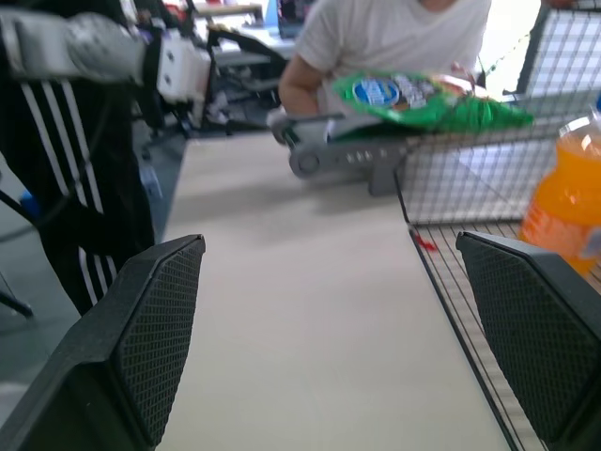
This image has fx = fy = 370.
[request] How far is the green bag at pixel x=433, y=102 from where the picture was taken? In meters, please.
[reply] About 0.418 m.
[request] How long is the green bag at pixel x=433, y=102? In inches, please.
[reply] Best guess, 9.1 in.
